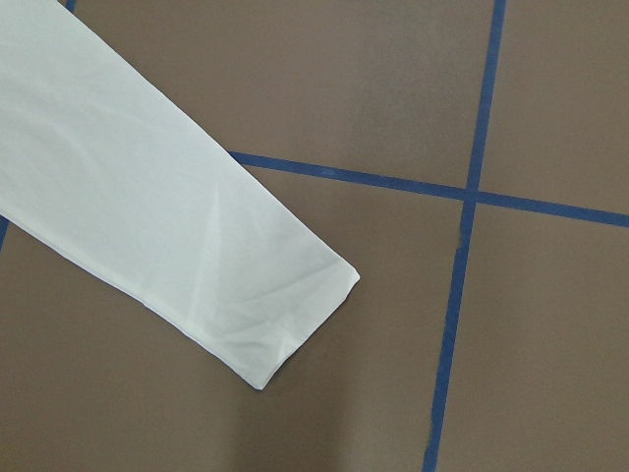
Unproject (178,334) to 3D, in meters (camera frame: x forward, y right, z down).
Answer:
(0.385, -0.116, 0.085)

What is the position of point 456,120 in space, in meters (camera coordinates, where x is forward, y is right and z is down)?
(0.386, 0.119, -0.097)

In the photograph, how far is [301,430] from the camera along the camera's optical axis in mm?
363

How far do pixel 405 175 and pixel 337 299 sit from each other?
11.9 cm

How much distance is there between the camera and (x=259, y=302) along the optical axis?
378 millimetres

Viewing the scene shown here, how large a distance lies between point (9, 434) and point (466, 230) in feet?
1.373

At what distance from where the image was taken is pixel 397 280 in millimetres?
373

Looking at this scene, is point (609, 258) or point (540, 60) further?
point (540, 60)

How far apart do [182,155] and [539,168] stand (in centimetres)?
30.4

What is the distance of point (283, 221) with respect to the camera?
1.266 feet

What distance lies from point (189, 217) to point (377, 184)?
0.165 m

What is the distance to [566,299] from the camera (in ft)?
1.178

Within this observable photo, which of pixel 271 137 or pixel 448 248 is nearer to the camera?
pixel 448 248

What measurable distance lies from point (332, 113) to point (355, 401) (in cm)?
24.2

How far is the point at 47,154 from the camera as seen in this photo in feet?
1.359

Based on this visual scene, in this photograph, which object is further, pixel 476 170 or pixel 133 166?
pixel 133 166

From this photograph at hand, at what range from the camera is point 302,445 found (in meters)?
0.360

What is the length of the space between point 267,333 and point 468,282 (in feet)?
0.552

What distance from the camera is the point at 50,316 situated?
393 millimetres

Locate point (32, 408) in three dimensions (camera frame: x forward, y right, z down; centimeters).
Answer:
(38.2, -23.9, 14.7)

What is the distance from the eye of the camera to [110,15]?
43.2 centimetres
